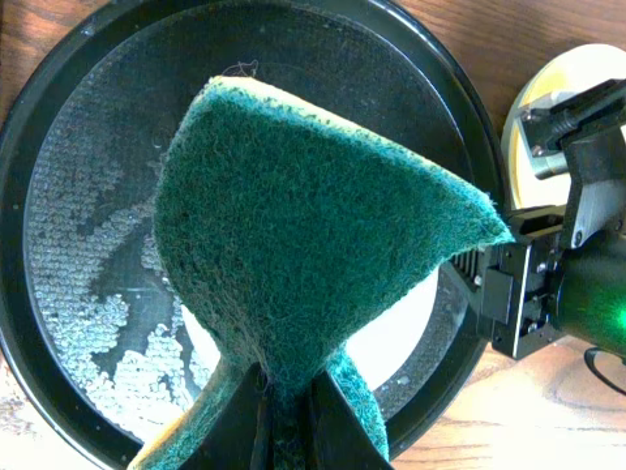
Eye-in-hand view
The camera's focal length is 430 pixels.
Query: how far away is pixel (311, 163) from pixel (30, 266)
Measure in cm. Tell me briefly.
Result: Straight line: 23.5 centimetres.
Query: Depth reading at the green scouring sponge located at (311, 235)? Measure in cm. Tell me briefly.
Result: Somewhere near 7.9 centimetres.
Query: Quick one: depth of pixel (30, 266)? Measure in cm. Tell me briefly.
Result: Around 23.9 centimetres.
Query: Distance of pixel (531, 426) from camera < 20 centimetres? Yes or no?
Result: No.
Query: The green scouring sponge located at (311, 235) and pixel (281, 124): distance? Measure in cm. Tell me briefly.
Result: About 2.1 centimetres apart.
